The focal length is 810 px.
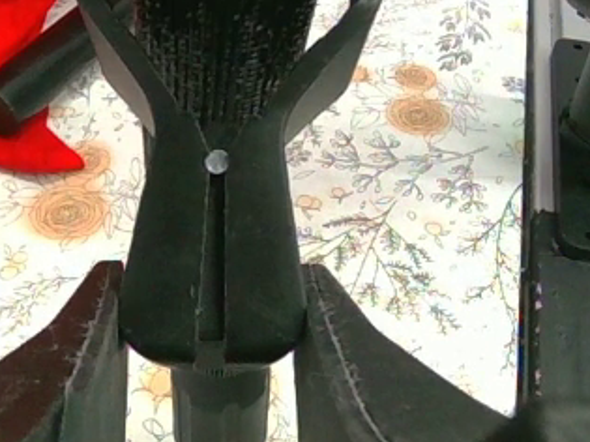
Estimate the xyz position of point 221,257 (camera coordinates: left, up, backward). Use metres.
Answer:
(0.011, -0.005, -0.121)

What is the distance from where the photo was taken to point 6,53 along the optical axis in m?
0.51

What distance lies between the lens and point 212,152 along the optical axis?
12.2cm

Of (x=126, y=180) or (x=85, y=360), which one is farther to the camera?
(x=126, y=180)

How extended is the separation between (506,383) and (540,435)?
13.65 inches

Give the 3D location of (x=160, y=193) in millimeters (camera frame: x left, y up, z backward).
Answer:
(20, 4, -120)

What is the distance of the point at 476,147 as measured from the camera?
1.585 ft

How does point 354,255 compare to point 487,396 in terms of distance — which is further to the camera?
point 354,255

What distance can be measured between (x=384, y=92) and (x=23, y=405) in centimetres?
45.5

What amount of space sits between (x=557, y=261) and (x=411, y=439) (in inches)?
14.54

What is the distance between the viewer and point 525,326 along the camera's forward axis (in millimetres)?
392

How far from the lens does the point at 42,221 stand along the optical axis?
16.38 inches

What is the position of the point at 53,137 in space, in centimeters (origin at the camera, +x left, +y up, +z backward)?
(14.1, 4.9, -45.7)

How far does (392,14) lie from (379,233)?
22.3 centimetres

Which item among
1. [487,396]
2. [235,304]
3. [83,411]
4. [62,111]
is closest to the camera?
[83,411]

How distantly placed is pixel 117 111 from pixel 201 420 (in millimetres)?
343

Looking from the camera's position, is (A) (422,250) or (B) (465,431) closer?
(B) (465,431)

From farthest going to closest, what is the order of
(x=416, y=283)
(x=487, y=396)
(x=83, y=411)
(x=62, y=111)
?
(x=62, y=111) → (x=416, y=283) → (x=487, y=396) → (x=83, y=411)

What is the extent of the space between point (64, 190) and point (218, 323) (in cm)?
33.7

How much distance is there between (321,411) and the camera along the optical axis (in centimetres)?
8.8

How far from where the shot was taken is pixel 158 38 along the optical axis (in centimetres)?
13.8

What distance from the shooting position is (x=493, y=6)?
59.9 cm

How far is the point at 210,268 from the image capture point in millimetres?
120
